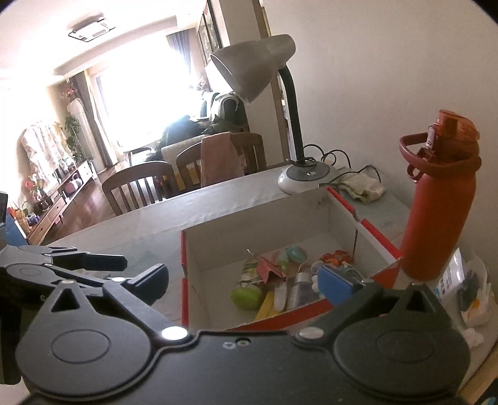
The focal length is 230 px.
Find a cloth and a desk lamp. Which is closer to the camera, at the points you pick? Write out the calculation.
Cloth: at (220, 162), depth ≈ 114.3 cm
Desk lamp: at (248, 65), depth ≈ 36.3 cm
Comparison: 36.3 < 114.3
Answer: desk lamp
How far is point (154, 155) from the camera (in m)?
2.33
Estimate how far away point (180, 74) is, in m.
3.96
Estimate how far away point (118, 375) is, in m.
0.04
